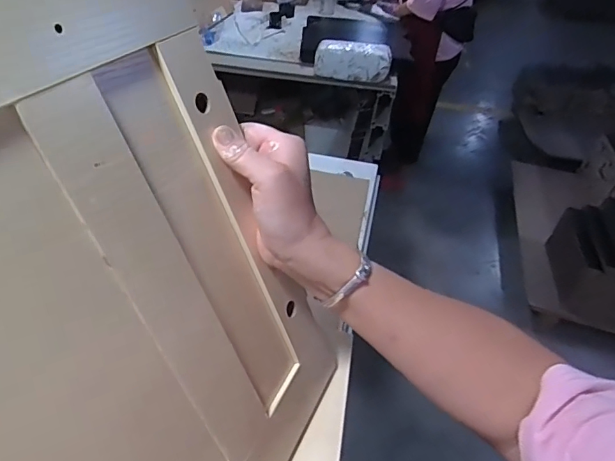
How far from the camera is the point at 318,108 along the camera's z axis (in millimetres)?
2423

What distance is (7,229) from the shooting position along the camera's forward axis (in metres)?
0.20

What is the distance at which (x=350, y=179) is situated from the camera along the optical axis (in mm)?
1232

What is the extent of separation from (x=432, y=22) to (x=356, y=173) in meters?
1.44

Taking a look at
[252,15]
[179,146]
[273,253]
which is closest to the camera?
[179,146]

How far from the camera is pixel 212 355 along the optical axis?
315 mm

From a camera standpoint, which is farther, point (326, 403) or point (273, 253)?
point (326, 403)

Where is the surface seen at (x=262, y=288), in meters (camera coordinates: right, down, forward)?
(-0.039, 0.048, 0.372)

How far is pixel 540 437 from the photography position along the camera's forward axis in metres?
0.31

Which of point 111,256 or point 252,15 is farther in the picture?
point 252,15

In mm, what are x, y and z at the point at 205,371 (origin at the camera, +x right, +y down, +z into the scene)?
(-72, 98, 309)

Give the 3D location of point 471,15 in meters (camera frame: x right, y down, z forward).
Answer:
(0.837, -1.127, 2.486)

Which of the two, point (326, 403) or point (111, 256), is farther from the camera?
point (326, 403)

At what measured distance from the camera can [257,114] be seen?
2145mm

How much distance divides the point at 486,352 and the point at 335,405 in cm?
16.0

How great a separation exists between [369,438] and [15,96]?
1.224 feet

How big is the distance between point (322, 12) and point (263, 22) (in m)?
0.46

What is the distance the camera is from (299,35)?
6.735ft

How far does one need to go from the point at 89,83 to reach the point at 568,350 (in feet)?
8.49

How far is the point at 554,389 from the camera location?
32.6 centimetres

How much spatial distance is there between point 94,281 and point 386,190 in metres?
2.59

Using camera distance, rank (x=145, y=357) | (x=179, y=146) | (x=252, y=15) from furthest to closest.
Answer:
(x=252, y=15)
(x=179, y=146)
(x=145, y=357)

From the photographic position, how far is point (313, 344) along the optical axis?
1.421ft
